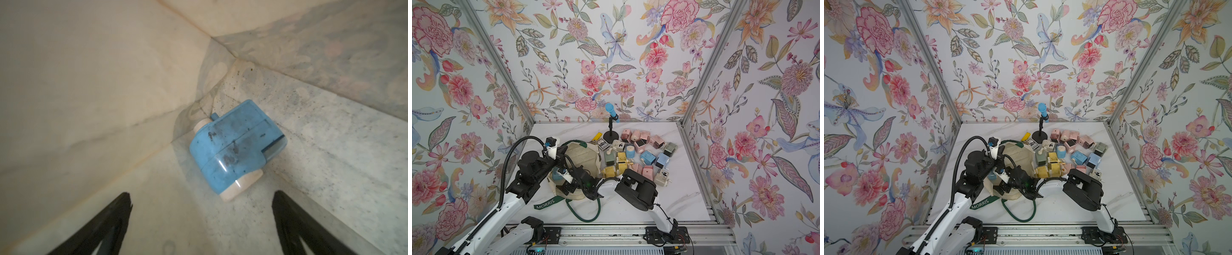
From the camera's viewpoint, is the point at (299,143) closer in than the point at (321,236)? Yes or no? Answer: no
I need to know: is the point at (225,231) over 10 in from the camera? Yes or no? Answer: no
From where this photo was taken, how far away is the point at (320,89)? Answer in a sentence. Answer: The camera's distance to the point at (320,89) comes out to 6.0 in.
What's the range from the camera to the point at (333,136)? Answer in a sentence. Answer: Measured from the camera, the point at (333,136) is 5.8 in away.
